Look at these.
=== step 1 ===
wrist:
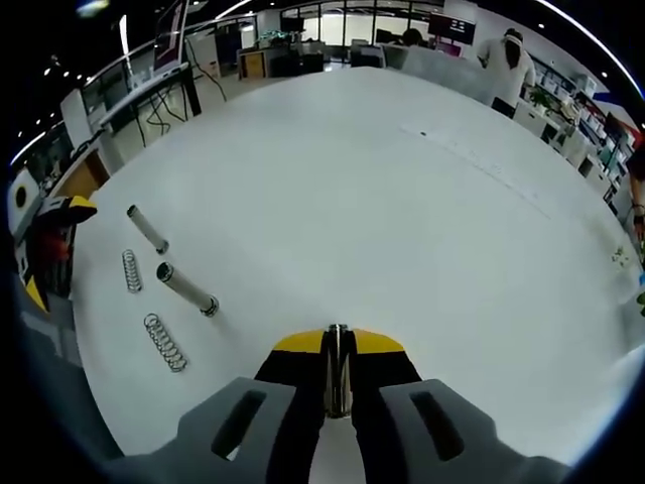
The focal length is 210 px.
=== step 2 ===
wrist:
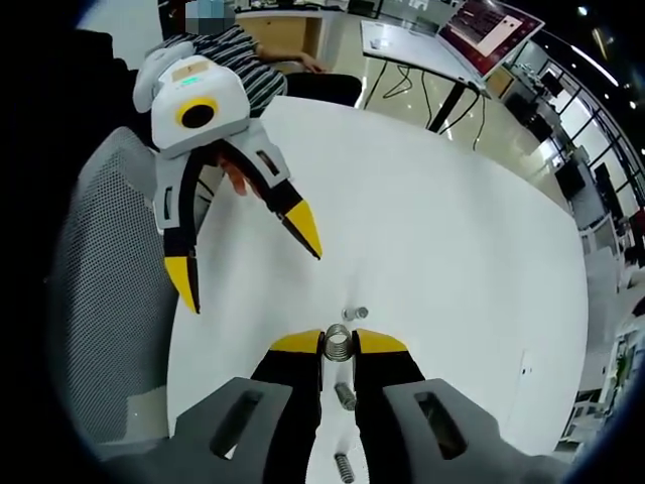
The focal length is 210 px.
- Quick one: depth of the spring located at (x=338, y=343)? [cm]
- Approximately 10.9 centimetres
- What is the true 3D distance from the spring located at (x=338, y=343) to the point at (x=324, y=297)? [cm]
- Approximately 13.3 centimetres
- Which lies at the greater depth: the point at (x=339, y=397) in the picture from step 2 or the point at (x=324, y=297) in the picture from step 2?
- The point at (x=324, y=297) in the picture from step 2
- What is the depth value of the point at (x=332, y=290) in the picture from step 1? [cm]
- Approximately 15.0 centimetres
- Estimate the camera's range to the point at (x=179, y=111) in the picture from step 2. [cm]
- Approximately 8.7 centimetres
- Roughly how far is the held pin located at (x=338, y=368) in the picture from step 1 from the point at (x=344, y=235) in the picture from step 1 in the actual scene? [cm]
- Approximately 10.7 centimetres
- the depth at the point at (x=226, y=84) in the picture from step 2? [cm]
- Approximately 9.5 centimetres
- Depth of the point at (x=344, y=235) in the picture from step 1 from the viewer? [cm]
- Approximately 17.9 centimetres
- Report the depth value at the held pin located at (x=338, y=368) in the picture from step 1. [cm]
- Approximately 10.3 centimetres
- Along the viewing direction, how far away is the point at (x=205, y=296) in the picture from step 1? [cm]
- Approximately 13.1 centimetres
